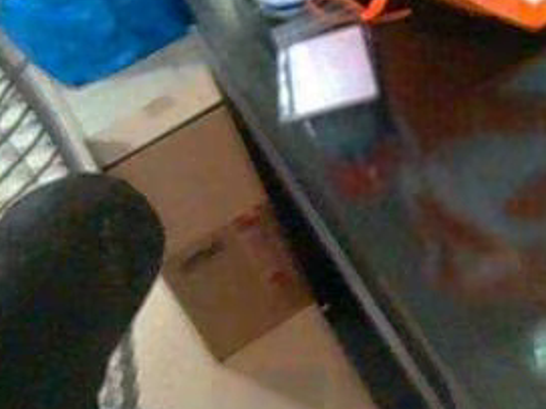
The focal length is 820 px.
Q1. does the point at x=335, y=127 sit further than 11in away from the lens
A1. yes

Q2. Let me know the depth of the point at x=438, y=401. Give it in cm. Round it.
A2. 37cm

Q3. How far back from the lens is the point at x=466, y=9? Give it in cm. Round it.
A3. 49cm

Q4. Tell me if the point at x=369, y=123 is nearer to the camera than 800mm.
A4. yes

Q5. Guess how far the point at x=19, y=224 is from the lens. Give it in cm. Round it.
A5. 8cm

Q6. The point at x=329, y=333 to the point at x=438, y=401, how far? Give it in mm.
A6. 645mm

